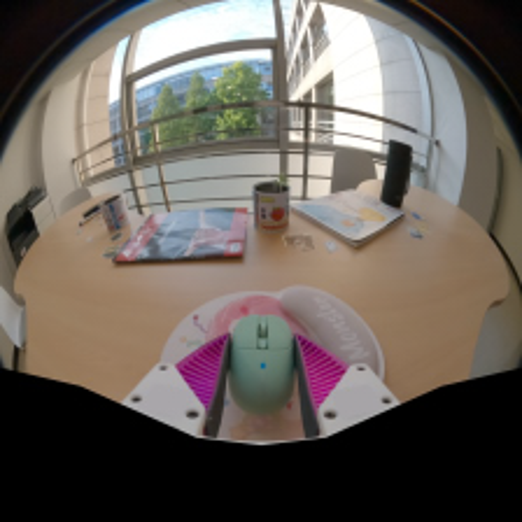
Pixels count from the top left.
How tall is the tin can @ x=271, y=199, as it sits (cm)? 8.3
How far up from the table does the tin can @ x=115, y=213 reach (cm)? 8.4
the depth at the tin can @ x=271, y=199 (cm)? 36.9
